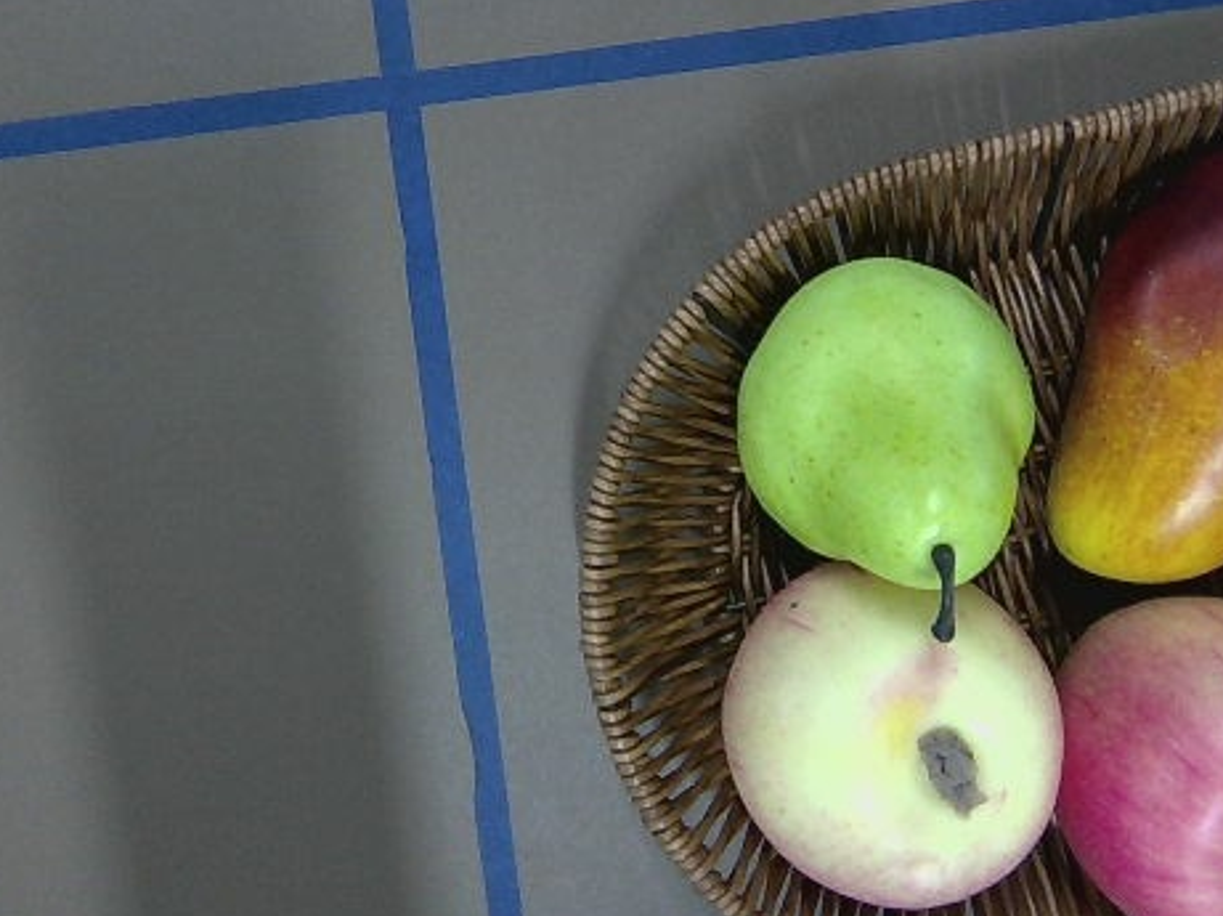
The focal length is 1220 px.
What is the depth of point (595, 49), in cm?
35.3
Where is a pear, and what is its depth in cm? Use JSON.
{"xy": [884, 404], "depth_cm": 27.8}
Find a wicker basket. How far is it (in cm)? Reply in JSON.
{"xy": [1014, 211], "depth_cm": 33.0}
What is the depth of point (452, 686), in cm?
36.1
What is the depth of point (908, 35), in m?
0.354
